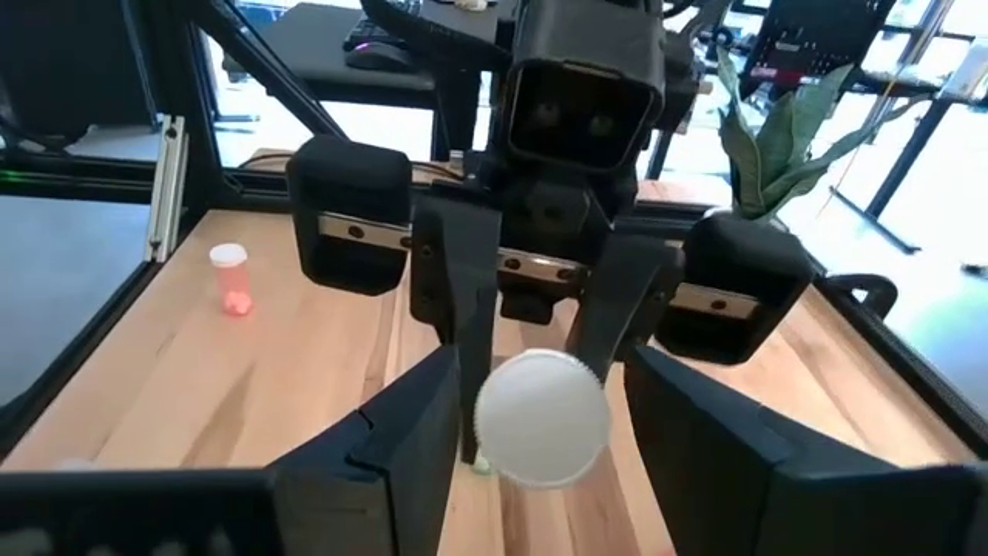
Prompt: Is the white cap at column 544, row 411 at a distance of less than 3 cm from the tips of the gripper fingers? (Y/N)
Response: Y.

